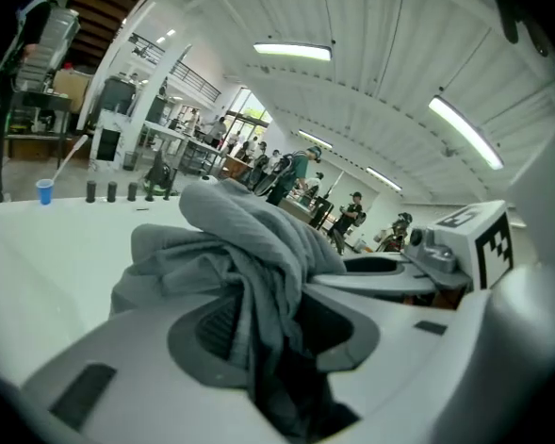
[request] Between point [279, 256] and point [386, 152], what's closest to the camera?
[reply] Point [279, 256]
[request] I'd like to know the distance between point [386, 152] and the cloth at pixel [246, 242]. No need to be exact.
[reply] Approximately 14ft
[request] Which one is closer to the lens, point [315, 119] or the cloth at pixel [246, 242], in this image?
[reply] The cloth at pixel [246, 242]
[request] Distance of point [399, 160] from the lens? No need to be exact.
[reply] Approximately 9ft
